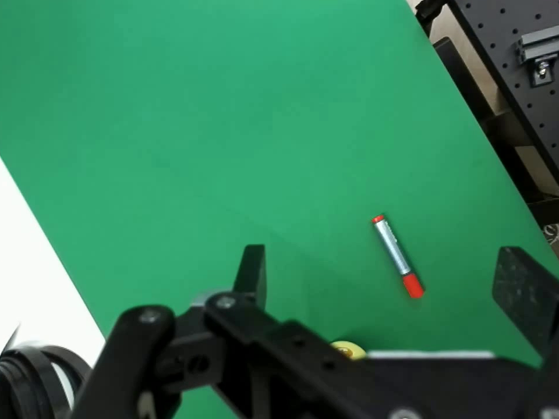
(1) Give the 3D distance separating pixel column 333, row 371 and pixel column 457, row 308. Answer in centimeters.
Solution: 57.4 cm
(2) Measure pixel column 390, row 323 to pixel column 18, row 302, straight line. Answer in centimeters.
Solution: 68.1 cm
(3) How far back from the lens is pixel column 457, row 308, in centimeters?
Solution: 59.2 cm
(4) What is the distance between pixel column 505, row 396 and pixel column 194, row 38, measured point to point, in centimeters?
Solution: 67.0 cm
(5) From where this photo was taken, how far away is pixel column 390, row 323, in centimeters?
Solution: 62.2 cm
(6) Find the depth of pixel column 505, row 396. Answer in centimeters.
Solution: 8.2 cm
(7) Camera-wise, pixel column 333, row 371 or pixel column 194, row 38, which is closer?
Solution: pixel column 333, row 371
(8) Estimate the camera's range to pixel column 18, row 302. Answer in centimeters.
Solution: 82.7 cm
